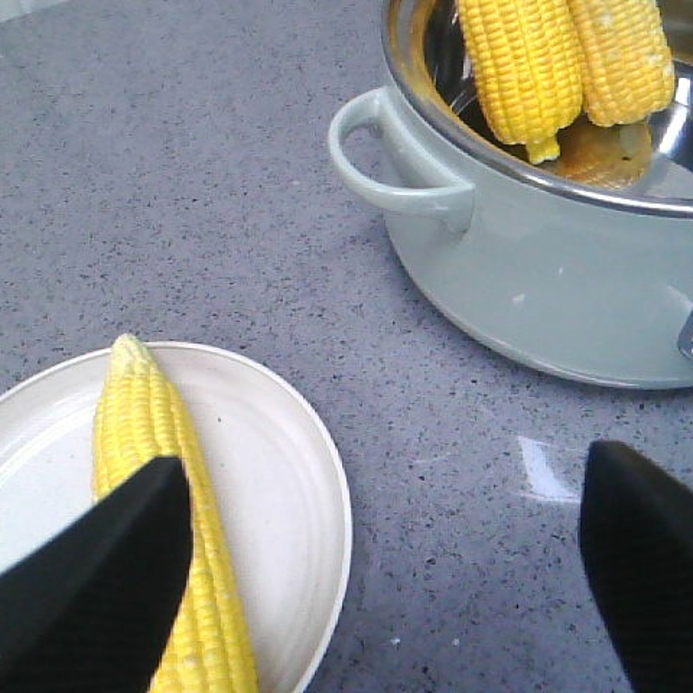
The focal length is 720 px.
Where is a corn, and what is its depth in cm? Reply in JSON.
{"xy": [521, 42], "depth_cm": 33.0}
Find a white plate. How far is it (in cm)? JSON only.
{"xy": [18, 465], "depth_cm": 33.7}
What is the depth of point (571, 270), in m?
0.274
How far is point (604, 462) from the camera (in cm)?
11.0
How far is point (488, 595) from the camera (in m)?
0.303
